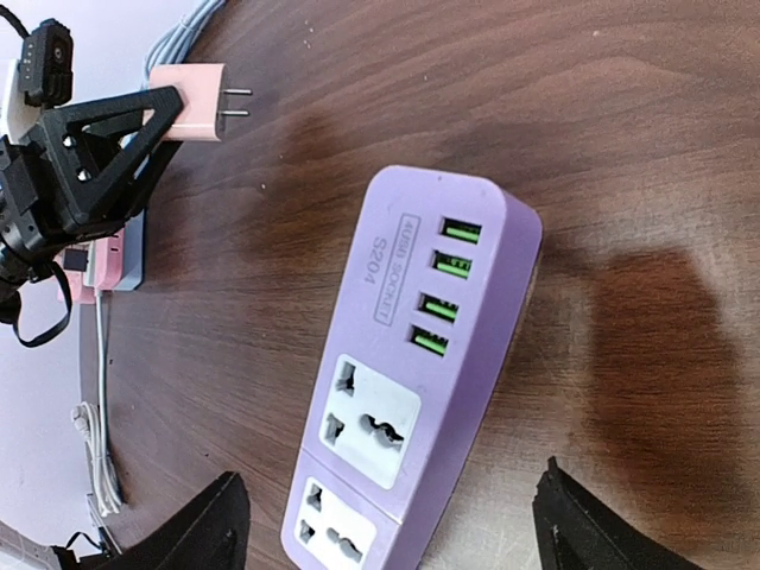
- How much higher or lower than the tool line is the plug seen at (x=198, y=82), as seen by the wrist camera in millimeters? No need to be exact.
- 112 millimetres up.
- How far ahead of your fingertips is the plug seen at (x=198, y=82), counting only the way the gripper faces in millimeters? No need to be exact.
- 142 millimetres.
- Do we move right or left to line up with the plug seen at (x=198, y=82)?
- Left.
